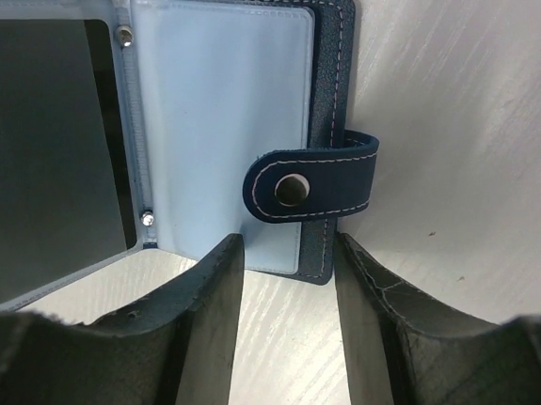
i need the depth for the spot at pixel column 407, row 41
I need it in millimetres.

Roughly 114 millimetres.

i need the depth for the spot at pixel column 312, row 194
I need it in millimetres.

Roughly 113 millimetres.

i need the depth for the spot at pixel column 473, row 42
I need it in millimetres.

Roughly 108 millimetres.

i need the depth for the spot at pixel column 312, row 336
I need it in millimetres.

Roughly 178 millimetres.

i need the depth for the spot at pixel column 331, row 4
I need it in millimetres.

Roughly 115 millimetres.

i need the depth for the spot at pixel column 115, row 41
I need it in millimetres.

Roughly 136 millimetres.

